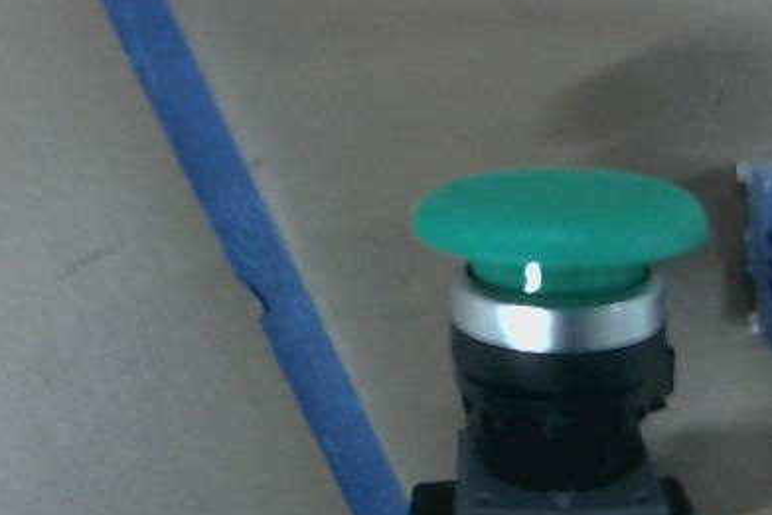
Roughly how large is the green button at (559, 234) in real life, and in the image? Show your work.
Physical span: about 4.0 cm
Endpoints: (415, 234), (705, 234)
Span in the image = 705 - 415 = 290 px
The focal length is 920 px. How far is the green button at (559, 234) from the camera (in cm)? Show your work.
Depth = focal length * physical span / span in the image = 920 * 4.0 / 290 = 12.7 cm
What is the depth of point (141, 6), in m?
0.152
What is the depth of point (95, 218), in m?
0.157
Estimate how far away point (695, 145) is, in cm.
15.6
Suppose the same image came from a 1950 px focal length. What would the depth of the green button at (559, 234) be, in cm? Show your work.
Depth = focal length * physical span / span in the image = 1950 * 4.0 / 290 = 26.9 cm
